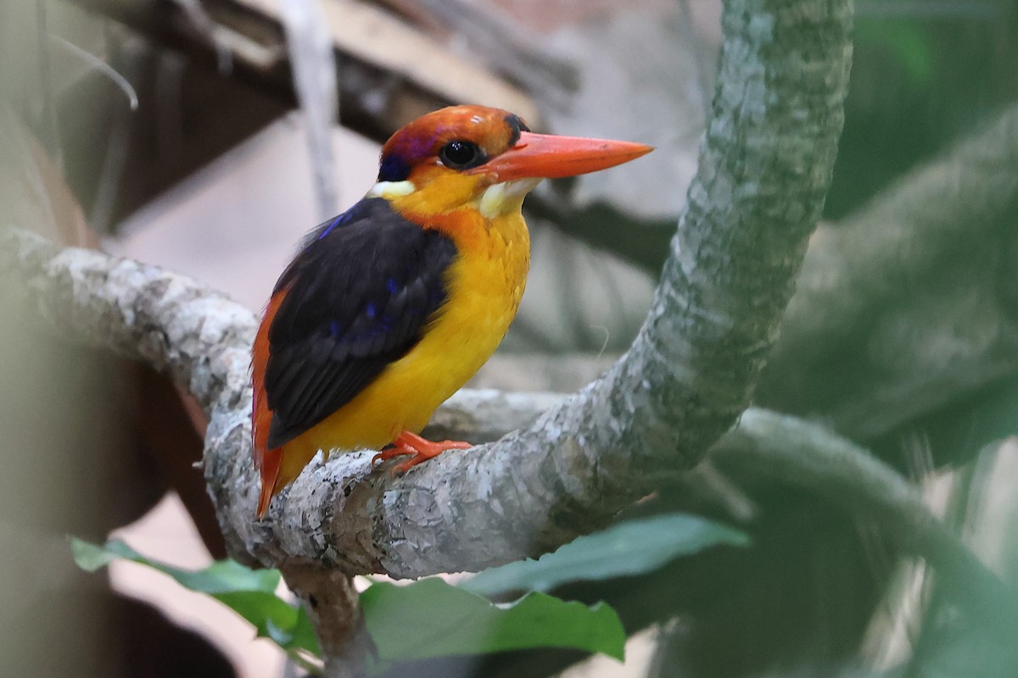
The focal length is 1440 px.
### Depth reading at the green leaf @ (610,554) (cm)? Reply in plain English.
29.6 cm from the camera.

